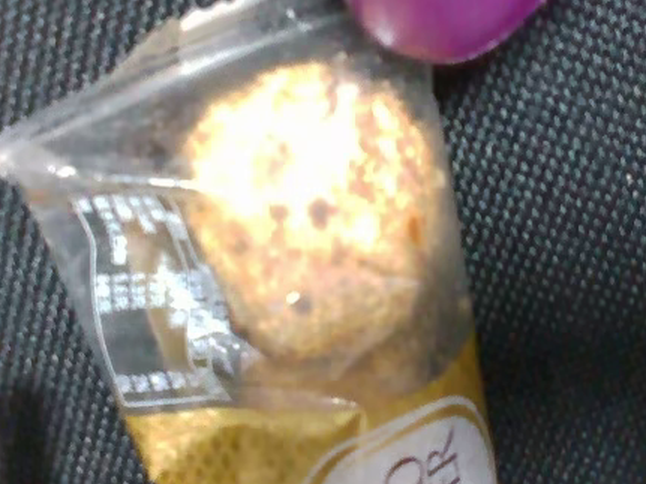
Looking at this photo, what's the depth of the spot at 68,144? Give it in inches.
The camera is 3.9 inches from the spot at 68,144.

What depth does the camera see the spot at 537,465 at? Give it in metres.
0.145 metres or so.

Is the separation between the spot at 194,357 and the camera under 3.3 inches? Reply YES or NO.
NO.

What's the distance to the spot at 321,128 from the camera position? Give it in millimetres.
103 millimetres or so.

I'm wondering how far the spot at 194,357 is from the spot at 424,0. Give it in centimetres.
It's about 5.0 centimetres.

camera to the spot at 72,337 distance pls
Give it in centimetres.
13.7 centimetres, roughly.

